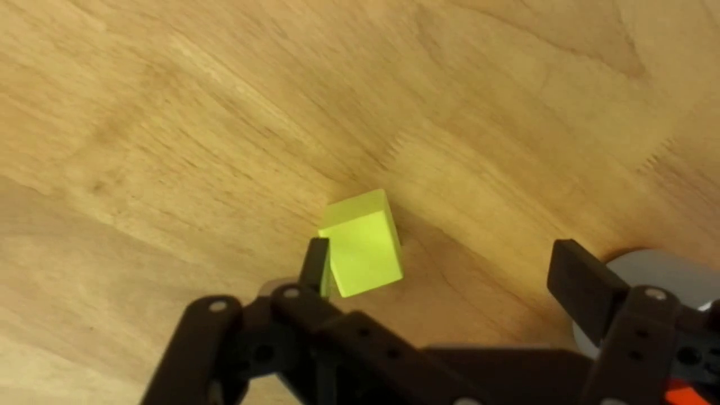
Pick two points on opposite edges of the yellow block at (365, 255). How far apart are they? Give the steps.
Physical size ≈ 4.1 cm
Endpoints: (347, 199), (376, 288)
Size in pixels = √((376 - 347)² + (288 - 199)²) = 94 px
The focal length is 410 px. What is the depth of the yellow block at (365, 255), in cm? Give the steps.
Depth = focal length · physical size / size in pixels = 410 · 4.1 / 94 = 17.9 cm
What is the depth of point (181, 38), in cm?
16.2
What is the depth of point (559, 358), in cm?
9.3
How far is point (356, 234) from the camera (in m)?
0.167
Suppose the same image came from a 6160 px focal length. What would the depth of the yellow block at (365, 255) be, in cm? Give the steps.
Depth = focal length · physical size / size in pixels = 6160 · 4.1 / 94 = 268.7 cm
